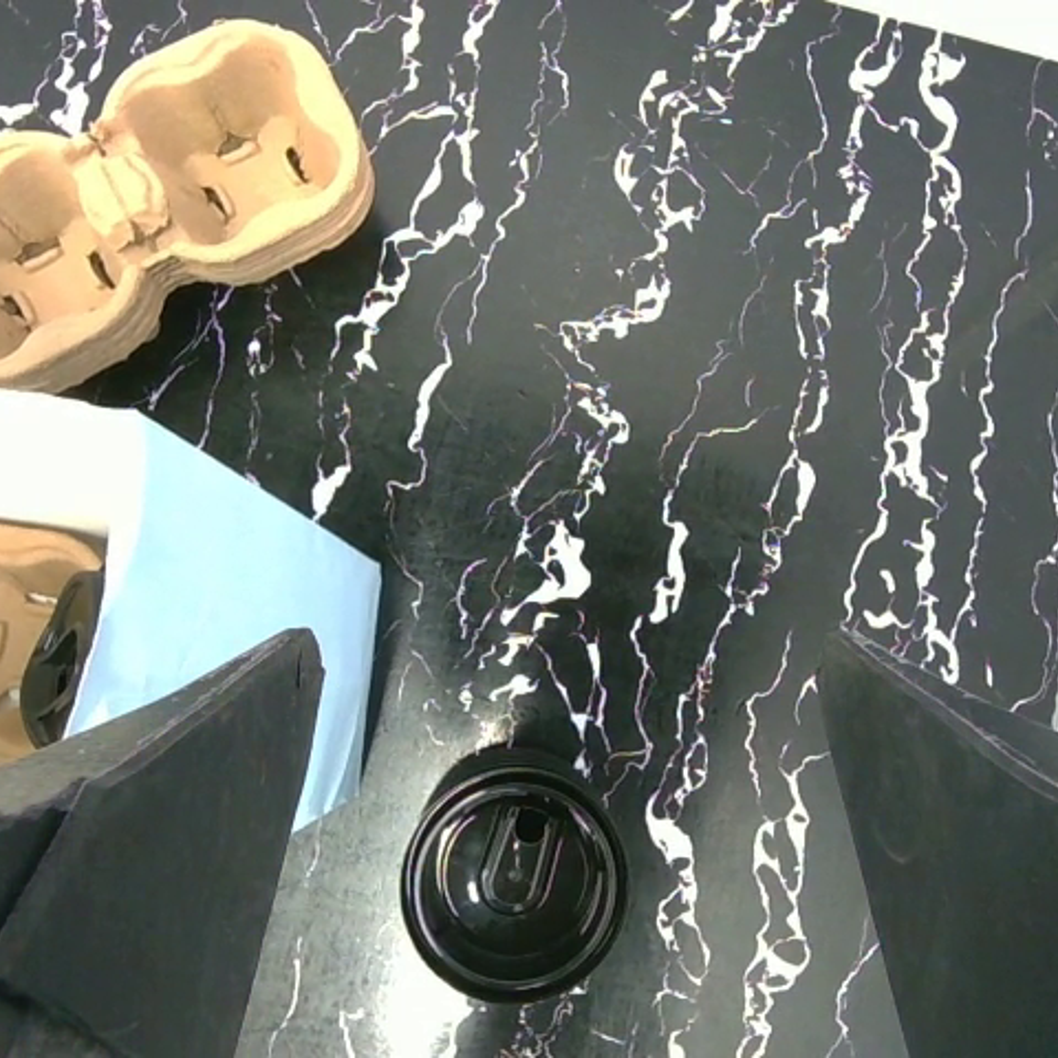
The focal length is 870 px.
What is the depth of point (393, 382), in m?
0.444
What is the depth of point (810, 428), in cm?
45.1
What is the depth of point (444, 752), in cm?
41.7
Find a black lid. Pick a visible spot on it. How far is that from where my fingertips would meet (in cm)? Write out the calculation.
Where the fingertips would meet: pixel (567, 651), depth ≈ 14.9 cm
Black lid: pixel (516, 869), depth ≈ 34.9 cm
Ahead = object depth − fingertip depth = 34.9 − 14.9 = 20.0 cm
Right of the fingertips ≈ -2.3 cm
Down from the fingertips ≈ 11.5 cm
Straight-line distance = √(ahead² + right² + down²) = √(20.0² + (-2.3)² + 11.5²) = 23.2 cm
